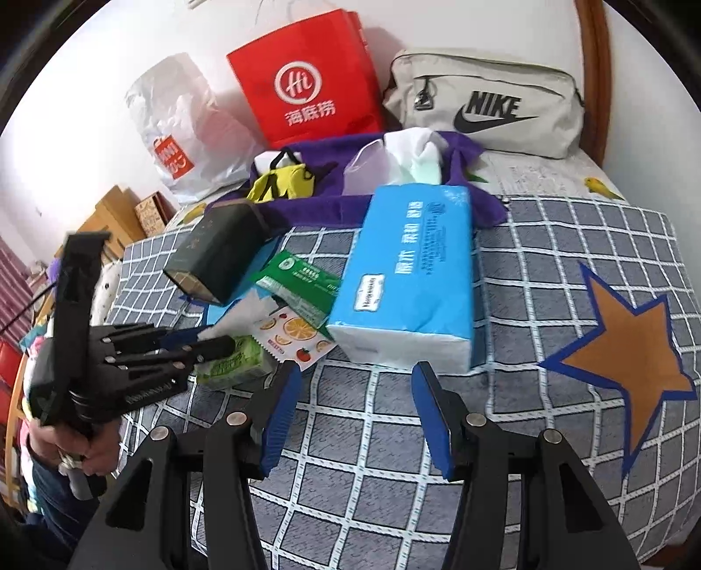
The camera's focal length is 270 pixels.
Input: How far does the checked bedspread @ (547, 246) lie from the point of view of this shot in cm? Digits only.
Output: 21.7
Input: How far does the yellow pouch @ (281, 184) lie from the point of view of this shot in cm? Digits only.
Output: 36.0
Input: How far does the spot at (313, 257) lie from the point of view of this shot in cm? Digits only.
Output: 28.5
Input: How far does the spot at (215, 161) lie from the point of view of this shot in cm? Digits only.
Output: 42.6
Input: How far does the spot at (409, 97) lie from the point of view of this shot in cm? Digits only.
Output: 35.9
